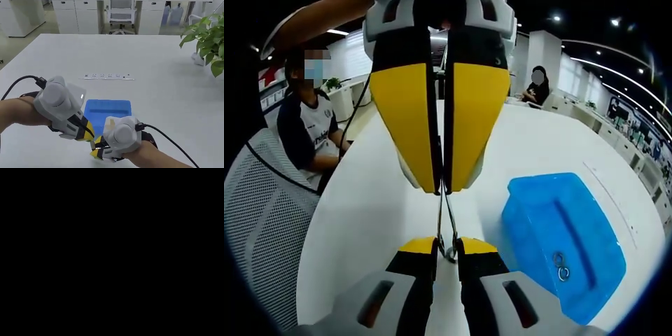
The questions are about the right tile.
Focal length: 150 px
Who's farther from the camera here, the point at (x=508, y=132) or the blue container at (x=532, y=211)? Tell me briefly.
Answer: the point at (x=508, y=132)
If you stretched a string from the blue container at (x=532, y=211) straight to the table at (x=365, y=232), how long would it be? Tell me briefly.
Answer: Somewhere around 0.206 metres.
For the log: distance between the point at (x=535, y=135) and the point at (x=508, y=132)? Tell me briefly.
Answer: Estimated: 0.087 metres.
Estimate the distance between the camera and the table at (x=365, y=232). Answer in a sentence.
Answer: The camera is 0.139 metres from the table at (x=365, y=232).
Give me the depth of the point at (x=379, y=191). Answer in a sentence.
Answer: I'd estimate 0.187 metres.
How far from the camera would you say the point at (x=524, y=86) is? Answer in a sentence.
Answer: It's 3.138 metres away.
